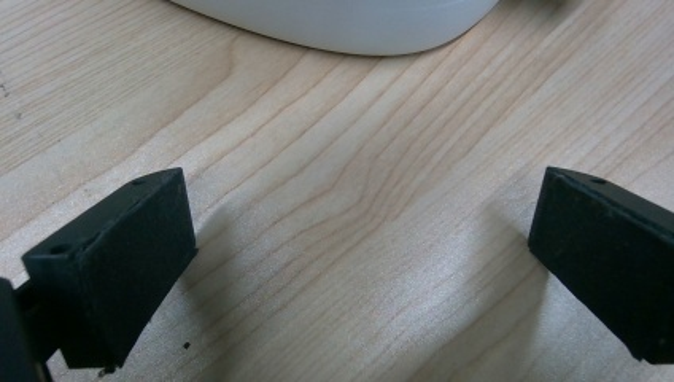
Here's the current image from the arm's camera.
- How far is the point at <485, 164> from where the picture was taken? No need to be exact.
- 0.11 metres
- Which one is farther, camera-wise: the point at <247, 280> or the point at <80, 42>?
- the point at <80, 42>
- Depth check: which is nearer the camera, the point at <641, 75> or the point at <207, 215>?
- the point at <207, 215>
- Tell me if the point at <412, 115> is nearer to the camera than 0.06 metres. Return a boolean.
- false
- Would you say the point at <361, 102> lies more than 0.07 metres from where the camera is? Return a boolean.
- true
